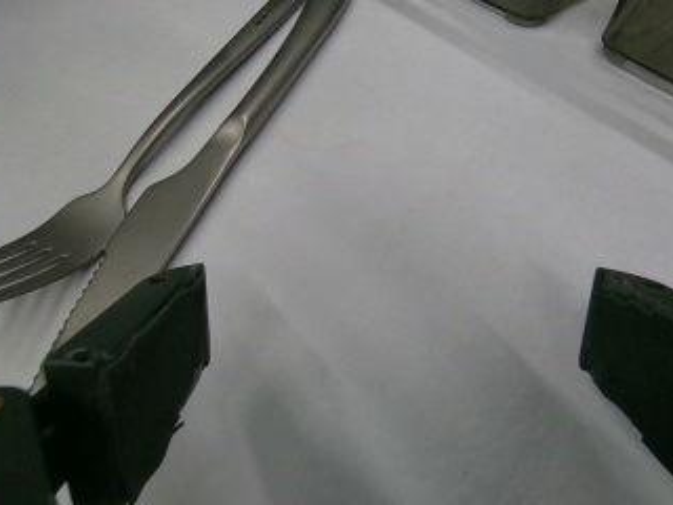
Prompt: Give the depth of the spot at pixel (x=289, y=255) relative to the camera. Reply in plain English.
Response: The distance between the lens and the spot at pixel (x=289, y=255) is 13.0 cm.

Prompt: Please determine whether the spot at pixel (x=442, y=74) is closer to the camera than the spot at pixel (x=202, y=165). (yes/no)
Response: no

Prompt: When you look at this photo, can you tell me which of the two, the spot at pixel (x=421, y=316) or the spot at pixel (x=24, y=207), is positioned farther away from the camera that took it? Reply in plain English.
Response: Of the spot at pixel (x=421, y=316) and the spot at pixel (x=24, y=207), the one sitting further away is the spot at pixel (x=24, y=207).

Prompt: For this image, determine the depth of the spot at pixel (x=251, y=112). Reply in plain English.
Response: Looking through the camera, the spot at pixel (x=251, y=112) is about 16.1 cm away.

Prompt: Checking: how far is the spot at pixel (x=505, y=118) from my camera right now? Reply in plain English.
Response: The spot at pixel (x=505, y=118) is at a depth of 15.7 cm.

Prompt: Give the 3D distance separating the spot at pixel (x=202, y=165) and the spot at pixel (x=251, y=112). Reply in plain English.
Response: The real-world distance between the spot at pixel (x=202, y=165) and the spot at pixel (x=251, y=112) is approximately 2.8 cm.

